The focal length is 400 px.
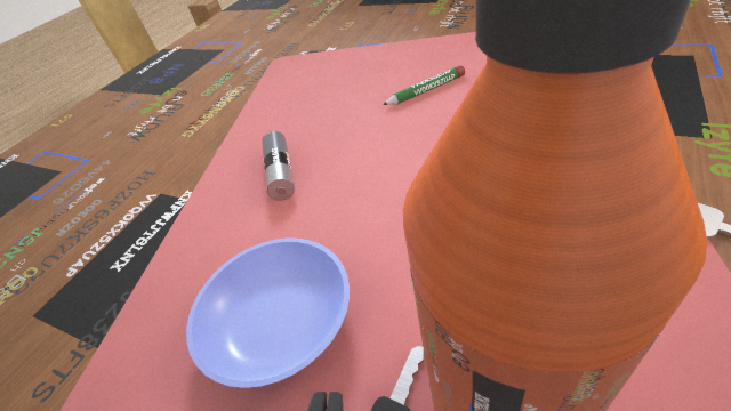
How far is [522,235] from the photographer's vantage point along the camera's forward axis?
2.77 inches

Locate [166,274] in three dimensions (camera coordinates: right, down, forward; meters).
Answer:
(-0.138, 0.048, 0.275)

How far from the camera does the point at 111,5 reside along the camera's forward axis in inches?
71.26

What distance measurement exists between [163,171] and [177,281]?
14.4 cm

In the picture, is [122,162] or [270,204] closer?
[270,204]

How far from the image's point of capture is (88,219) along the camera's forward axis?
0.338m

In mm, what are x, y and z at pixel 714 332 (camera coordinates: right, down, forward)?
(163, 60, 186)

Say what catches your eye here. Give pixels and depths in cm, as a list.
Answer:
- battery [276,166]: 30.7 cm
- bottle [553,210]: 6.7 cm
- bowl [267,313]: 23.3 cm
- pen [426,86]: 37.8 cm
- key [401,385]: 19.2 cm

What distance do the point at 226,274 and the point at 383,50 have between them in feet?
1.102

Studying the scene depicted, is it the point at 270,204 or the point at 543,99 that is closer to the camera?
the point at 543,99

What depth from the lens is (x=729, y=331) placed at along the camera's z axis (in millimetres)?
185

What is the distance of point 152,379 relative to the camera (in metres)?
0.221

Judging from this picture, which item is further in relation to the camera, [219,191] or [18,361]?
[219,191]

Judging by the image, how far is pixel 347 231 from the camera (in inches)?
10.77

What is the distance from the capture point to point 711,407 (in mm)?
166

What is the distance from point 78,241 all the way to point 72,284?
0.048 m

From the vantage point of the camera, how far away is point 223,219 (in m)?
0.305

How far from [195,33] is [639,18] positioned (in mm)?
715
